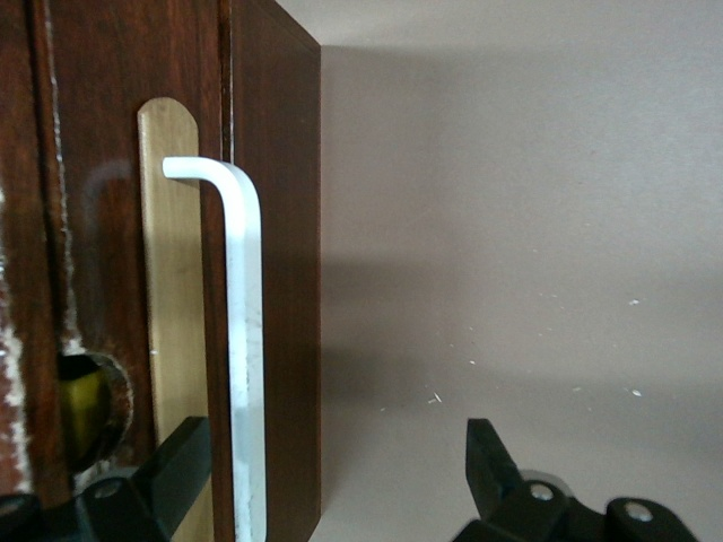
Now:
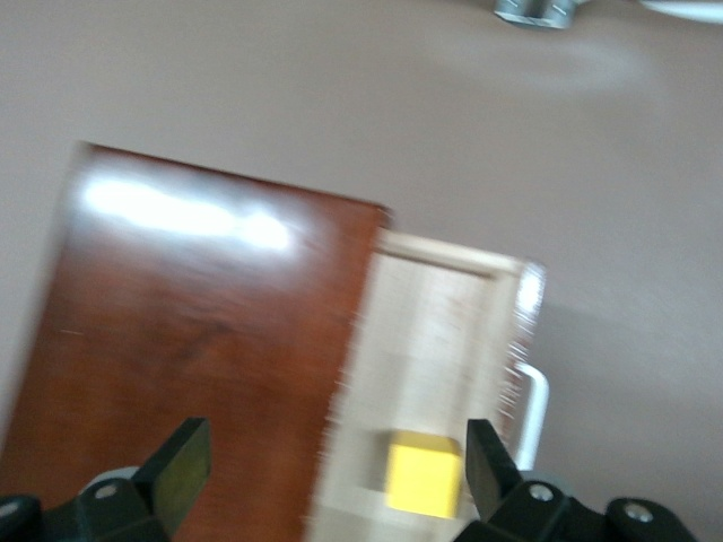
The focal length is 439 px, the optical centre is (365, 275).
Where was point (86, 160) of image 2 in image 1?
out of view
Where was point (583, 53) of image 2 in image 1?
out of view
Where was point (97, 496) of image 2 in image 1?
on the gripper
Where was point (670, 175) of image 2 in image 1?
out of view
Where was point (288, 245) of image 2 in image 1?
out of view
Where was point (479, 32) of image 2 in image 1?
out of view
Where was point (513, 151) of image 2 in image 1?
out of view
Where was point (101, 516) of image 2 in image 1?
on the gripper
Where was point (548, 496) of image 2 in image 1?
on the gripper
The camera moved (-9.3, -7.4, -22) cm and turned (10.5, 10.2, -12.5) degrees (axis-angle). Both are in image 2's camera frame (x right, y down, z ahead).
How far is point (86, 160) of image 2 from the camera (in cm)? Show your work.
In image 1: out of view, so can't triangulate
Depth: about 35.1 cm
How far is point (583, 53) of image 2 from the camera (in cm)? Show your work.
In image 1: out of view, so can't triangulate
Depth: about 51.8 cm
